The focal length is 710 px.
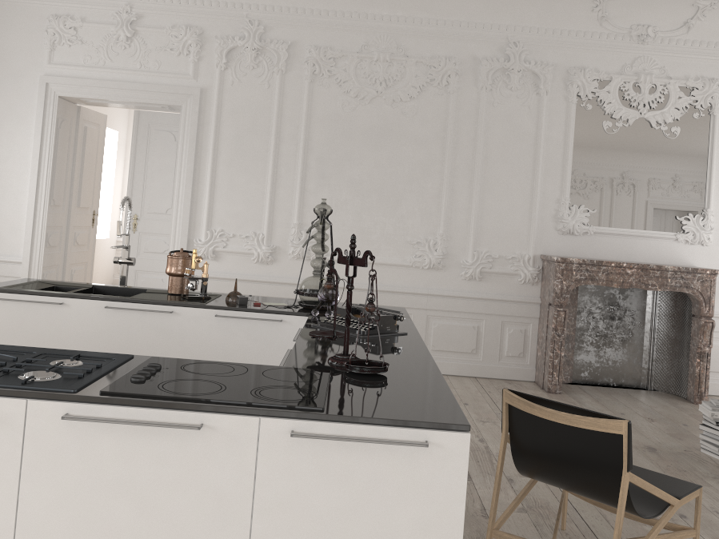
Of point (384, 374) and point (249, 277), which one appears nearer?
point (384, 374)

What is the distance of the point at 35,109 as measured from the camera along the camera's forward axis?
22.4ft

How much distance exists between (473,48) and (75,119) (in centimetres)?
420

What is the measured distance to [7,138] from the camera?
269 inches

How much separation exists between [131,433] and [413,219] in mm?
5141

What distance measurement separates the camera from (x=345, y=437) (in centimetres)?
196

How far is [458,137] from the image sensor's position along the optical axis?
685 centimetres

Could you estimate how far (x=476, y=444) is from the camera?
4850mm

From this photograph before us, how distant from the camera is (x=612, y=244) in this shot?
6924 mm

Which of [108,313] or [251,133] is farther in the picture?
[251,133]

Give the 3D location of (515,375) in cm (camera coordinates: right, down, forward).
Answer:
(151, 102, 698)

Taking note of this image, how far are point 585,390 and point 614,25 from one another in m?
3.54

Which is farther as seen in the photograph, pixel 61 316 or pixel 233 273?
pixel 233 273

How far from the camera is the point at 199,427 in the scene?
76.3 inches

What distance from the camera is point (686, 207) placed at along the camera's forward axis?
6.91 m

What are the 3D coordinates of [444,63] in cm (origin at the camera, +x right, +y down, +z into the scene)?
(83, -201, 674)

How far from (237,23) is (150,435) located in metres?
5.60

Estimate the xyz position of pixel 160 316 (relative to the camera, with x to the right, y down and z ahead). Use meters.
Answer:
(-1.11, 0.26, 4.00)

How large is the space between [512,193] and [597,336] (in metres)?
1.65

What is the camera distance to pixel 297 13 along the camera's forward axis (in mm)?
6741

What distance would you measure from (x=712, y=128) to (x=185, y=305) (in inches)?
217

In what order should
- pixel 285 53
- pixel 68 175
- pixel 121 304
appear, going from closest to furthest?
pixel 121 304, pixel 285 53, pixel 68 175

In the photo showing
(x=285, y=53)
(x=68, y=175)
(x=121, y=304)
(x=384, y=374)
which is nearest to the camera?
(x=384, y=374)
